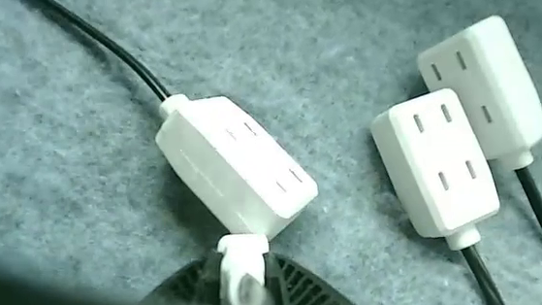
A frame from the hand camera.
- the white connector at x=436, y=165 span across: 3.2 cm
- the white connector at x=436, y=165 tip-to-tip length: 5.5 cm
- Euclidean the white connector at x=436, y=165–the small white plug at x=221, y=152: 7.2 cm
